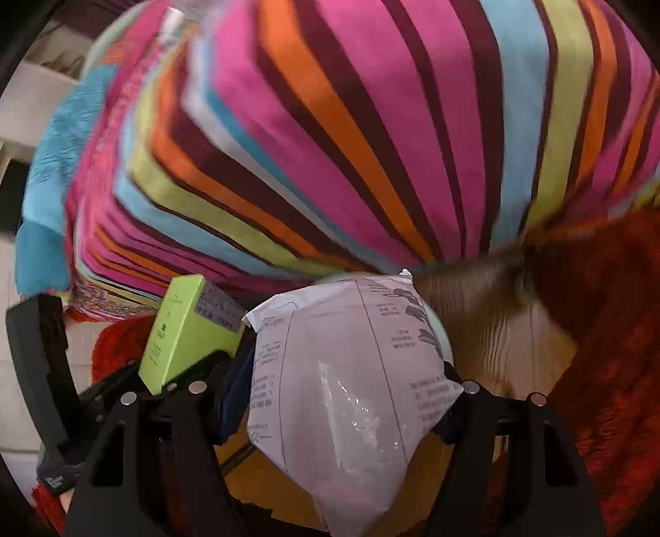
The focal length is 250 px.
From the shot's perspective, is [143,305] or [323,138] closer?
[323,138]

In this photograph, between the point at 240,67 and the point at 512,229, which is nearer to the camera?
the point at 240,67

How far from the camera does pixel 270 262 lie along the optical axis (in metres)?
0.255

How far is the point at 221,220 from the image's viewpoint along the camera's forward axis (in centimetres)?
17.5

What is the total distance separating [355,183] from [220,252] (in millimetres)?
147

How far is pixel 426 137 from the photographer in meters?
0.110

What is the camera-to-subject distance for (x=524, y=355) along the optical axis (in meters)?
0.380

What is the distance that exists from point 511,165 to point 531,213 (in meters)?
0.094

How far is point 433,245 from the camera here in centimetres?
25.7

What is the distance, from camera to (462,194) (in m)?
0.159

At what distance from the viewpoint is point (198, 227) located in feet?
0.589

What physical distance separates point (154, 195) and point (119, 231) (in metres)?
0.081

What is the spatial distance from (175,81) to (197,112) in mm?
39

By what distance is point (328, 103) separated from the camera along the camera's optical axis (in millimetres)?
92

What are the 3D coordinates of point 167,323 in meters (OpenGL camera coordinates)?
(-0.109, -0.033, -0.137)

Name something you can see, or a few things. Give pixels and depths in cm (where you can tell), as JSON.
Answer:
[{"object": "wooden floor", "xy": [512, 330], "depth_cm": 39.9}, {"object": "white plastic packet", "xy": [351, 379], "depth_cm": 7.0}, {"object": "blue blanket", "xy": [54, 165]}]

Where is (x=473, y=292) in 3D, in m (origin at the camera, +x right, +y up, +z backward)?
(0.272, -0.040, -0.442)

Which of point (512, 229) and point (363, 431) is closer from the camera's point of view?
point (363, 431)
